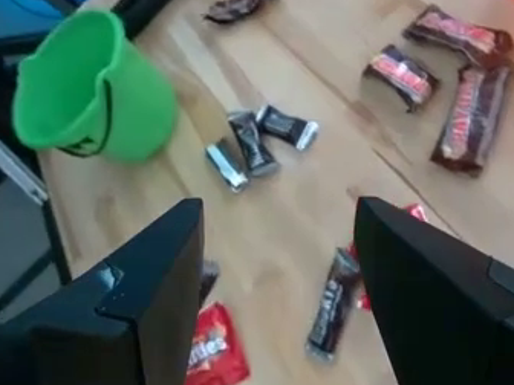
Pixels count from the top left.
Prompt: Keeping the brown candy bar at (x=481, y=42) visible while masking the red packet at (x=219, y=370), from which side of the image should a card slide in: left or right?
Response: Left.

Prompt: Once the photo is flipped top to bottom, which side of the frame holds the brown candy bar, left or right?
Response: Right.

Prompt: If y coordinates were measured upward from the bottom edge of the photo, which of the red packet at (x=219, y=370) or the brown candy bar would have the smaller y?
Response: The red packet.

